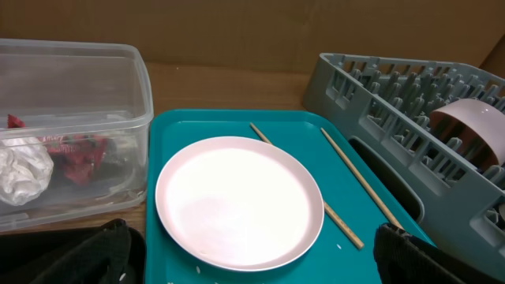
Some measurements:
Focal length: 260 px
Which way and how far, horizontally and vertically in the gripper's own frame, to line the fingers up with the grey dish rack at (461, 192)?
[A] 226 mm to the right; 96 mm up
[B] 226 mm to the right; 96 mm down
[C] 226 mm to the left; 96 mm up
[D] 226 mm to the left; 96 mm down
[B]
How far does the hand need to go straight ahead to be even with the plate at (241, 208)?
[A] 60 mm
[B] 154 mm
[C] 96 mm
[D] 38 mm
[B]
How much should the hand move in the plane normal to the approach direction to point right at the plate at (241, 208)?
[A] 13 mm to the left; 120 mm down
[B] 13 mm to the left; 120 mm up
[A]
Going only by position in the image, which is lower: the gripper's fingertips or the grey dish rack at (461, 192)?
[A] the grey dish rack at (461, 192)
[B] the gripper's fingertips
[B]
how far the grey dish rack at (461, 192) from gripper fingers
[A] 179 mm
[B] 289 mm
[B]
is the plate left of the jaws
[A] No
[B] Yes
[B]
